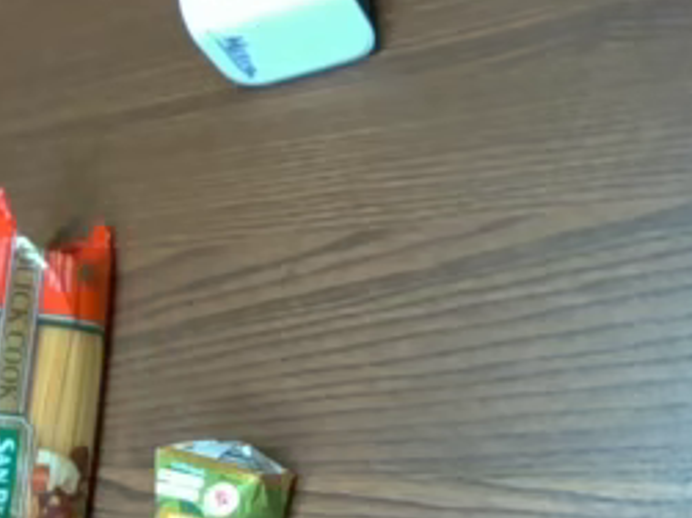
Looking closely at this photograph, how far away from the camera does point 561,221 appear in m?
0.404

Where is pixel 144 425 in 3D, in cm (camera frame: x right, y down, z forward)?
(-10.6, 8.8, 46.9)

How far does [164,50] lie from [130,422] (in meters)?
0.222

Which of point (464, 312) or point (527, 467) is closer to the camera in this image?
point (527, 467)

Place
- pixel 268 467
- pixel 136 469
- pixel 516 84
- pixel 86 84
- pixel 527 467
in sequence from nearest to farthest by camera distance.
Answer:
pixel 527 467 → pixel 268 467 → pixel 516 84 → pixel 136 469 → pixel 86 84

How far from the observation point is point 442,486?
390 mm

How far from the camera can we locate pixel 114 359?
0.492 meters

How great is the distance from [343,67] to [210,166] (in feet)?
0.298

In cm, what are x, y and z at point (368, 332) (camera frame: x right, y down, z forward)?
(1.1, 3.6, 42.9)

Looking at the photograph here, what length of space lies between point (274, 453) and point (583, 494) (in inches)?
5.89

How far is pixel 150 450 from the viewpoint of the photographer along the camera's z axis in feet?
1.517

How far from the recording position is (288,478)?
413 mm

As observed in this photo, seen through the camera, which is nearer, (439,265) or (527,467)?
(527,467)

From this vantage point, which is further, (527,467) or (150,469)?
(150,469)

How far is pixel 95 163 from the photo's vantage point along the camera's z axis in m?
0.542

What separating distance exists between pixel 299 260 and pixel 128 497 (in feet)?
0.499

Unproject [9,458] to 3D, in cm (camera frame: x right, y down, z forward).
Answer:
(-16.7, 9.9, 44.0)

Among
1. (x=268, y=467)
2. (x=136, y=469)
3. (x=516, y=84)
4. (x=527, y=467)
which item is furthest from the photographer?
(x=136, y=469)

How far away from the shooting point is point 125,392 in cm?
48.1

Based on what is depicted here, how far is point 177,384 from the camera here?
1.536 ft

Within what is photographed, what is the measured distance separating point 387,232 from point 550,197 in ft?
0.264

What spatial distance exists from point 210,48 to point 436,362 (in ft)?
0.655

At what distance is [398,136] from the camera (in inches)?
17.91
